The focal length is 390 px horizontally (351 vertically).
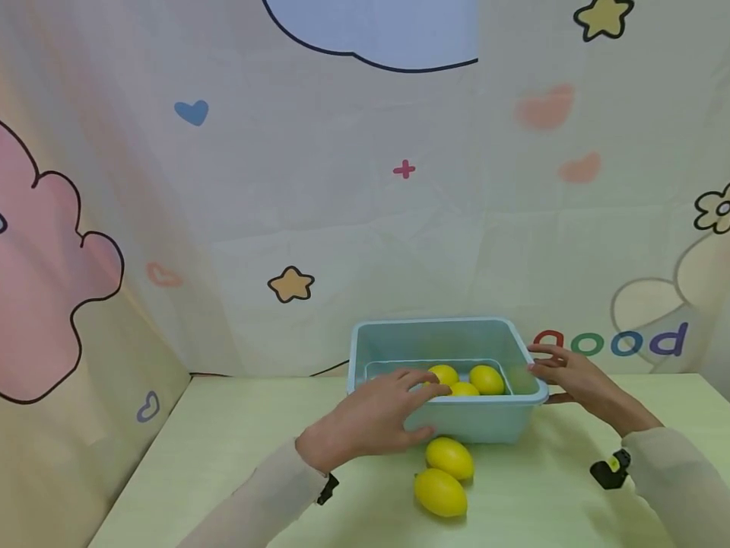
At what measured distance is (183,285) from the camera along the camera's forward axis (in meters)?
0.72

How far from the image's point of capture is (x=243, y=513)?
14.41 inches

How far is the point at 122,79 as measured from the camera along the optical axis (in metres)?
0.56

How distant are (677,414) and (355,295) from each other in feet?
3.27

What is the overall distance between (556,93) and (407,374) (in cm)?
49.9

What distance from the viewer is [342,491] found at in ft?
1.93

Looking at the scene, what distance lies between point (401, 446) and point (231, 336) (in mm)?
468

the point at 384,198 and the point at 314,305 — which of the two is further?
the point at 314,305

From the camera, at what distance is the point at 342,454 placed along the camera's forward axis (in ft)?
1.29

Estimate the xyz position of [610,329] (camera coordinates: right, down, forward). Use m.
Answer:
(0.445, 0.112, 0.742)

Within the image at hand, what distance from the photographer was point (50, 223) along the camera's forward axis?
0.54 metres

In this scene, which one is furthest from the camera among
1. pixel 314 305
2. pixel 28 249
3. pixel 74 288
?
pixel 314 305

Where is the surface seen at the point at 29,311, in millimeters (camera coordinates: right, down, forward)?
(-463, 57, 508)

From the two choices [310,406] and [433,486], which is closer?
[433,486]

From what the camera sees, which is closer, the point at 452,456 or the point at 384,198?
the point at 452,456

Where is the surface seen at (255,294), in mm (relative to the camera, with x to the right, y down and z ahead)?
(-208, 43, 729)

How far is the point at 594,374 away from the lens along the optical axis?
0.53 m

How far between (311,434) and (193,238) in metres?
0.45

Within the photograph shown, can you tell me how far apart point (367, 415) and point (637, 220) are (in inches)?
22.27

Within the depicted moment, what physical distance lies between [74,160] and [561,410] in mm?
939

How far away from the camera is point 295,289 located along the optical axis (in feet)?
2.39

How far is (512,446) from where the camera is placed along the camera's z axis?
0.65 meters

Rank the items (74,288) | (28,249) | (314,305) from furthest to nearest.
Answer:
1. (314,305)
2. (74,288)
3. (28,249)
